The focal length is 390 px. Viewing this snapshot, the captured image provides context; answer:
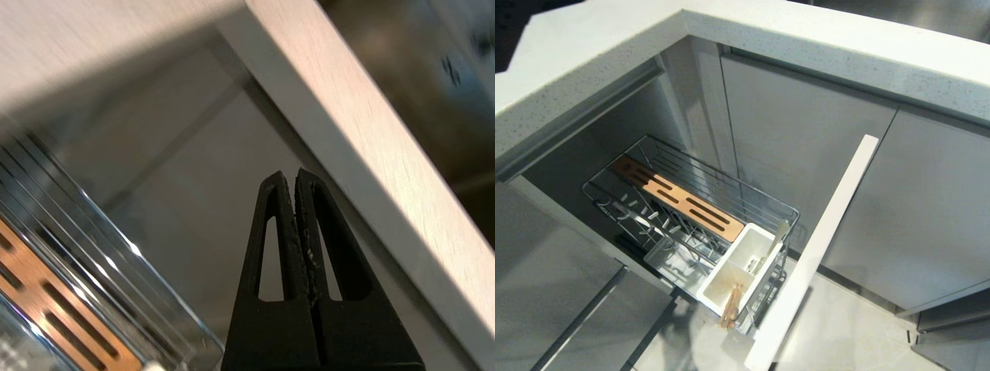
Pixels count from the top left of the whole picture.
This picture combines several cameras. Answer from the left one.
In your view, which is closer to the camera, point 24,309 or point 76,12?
point 76,12

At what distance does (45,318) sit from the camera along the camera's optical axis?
1.367ft

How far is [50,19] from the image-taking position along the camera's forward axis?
25.0 cm

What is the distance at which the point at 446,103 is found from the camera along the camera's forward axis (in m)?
0.77

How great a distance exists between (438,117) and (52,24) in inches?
29.44

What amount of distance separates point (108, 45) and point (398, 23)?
0.65 meters

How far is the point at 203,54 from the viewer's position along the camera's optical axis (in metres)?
0.38

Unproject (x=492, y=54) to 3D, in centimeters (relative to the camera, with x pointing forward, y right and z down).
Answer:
(74.6, 48.5, -25.9)

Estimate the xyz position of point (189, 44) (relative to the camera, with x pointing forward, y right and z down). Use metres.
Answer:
(0.347, -0.051, -0.124)

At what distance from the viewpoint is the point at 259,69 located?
1.198 feet

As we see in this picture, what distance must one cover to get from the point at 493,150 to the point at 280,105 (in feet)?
2.02

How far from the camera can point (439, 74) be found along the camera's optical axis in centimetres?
74.9

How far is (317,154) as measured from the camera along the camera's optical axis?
0.38 m

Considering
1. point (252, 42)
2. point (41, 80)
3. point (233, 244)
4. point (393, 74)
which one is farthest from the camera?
point (393, 74)

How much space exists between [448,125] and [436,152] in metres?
0.06

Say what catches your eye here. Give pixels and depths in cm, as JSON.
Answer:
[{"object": "rack", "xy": [23, 265], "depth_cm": 42.6}]

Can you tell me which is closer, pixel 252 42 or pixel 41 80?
pixel 41 80

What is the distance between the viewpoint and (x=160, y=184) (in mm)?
539
